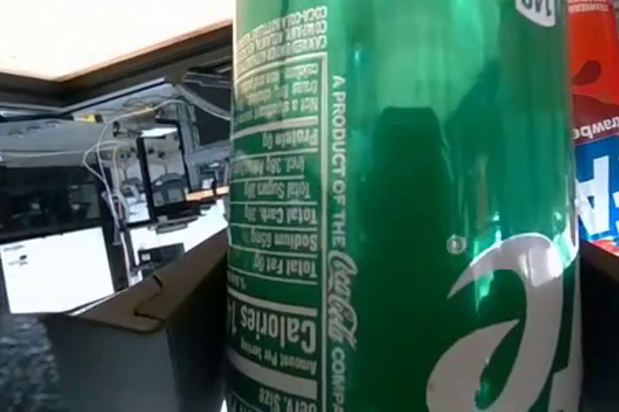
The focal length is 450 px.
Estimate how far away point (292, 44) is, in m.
0.072
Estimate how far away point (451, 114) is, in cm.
6.7
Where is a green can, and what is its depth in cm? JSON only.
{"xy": [404, 166], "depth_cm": 6.6}
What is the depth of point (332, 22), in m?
0.070
